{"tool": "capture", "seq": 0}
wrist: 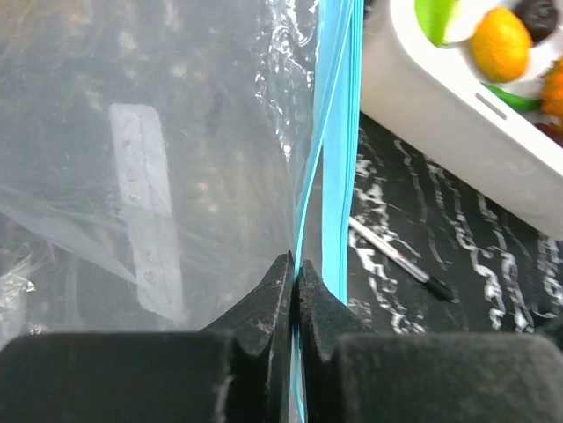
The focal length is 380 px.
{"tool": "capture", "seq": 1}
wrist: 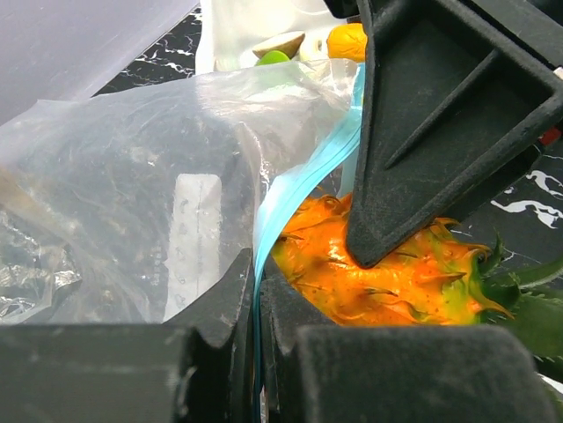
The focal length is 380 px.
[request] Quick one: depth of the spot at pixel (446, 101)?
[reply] 4.8 inches.
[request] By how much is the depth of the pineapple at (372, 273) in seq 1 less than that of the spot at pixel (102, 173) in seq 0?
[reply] 7.2 inches.
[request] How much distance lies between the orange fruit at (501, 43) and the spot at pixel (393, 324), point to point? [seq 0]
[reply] 13.8 inches.
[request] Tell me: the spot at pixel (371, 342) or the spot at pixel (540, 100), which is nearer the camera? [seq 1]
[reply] The spot at pixel (371, 342).
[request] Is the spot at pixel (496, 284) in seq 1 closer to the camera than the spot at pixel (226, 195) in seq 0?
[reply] Yes.
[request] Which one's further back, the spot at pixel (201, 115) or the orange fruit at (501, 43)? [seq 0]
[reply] The orange fruit at (501, 43).
